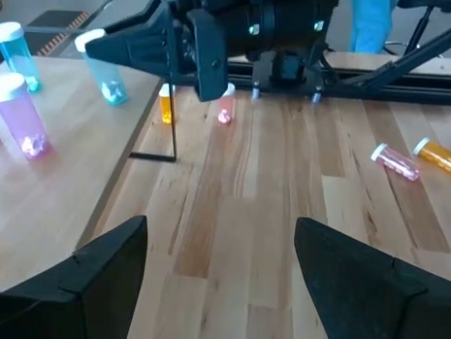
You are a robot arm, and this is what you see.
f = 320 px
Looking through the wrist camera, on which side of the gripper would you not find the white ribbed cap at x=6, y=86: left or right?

right

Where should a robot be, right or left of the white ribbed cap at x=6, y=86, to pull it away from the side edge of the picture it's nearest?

right

